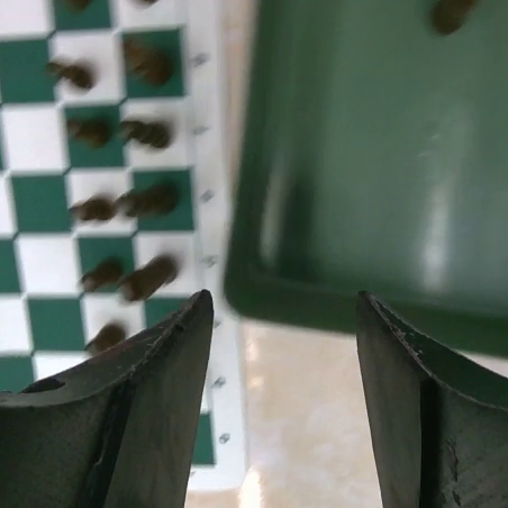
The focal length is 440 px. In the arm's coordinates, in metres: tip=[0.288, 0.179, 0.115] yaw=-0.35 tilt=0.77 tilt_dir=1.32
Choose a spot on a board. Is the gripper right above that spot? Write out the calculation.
Board: pixel (17, 319)
Where the gripper would land: (303, 258)
Gap right in the image ≈ -0.177 m
Gap up in the image ≈ -0.041 m
Image right, in the arm's axes = (cos(yaw), sin(yaw)) = (cos(-0.35), sin(-0.35)) = (0.939, -0.343)
Image up, in the arm's axes = (-sin(yaw), cos(yaw)) = (0.343, 0.939)
Move = gap right · image right + gap up · image up = -0.177 · (0.939, -0.343) + (-0.041) · (0.343, 0.939) = (-0.180, 0.022) m
Target = tip + move = (0.288, 0.179) + (-0.180, 0.022) = (0.108, 0.201) m
Length of the move = √((-0.180)² + 0.022²) = 0.181 m
Lined up (within 0.02 m)? 0.181 ≥ 0.02, so no
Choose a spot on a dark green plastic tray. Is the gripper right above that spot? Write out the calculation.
Dark green plastic tray: pixel (461, 175)
Where the gripper would land: (303, 258)
Gap right in the image ≈ 0.084 m
Gap up in the image ≈ 0.047 m
Image right, in the arm's axes = (cos(yaw), sin(yaw)) = (cos(-0.35), sin(-0.35)) = (0.939, -0.343)
Image up, in the arm's axes = (-sin(yaw), cos(yaw)) = (0.343, 0.939)
Move = gap right · image right + gap up · image up = 0.084 · (0.939, -0.343) + 0.047 · (0.343, 0.939) = (0.095, 0.015) m
Target = tip + move = (0.288, 0.179) + (0.095, 0.015) = (0.383, 0.194) m
Length of the move = √(0.095² + 0.015²) = 0.096 m
Lined up (within 0.02 m)? 0.096 ≥ 0.02, so no
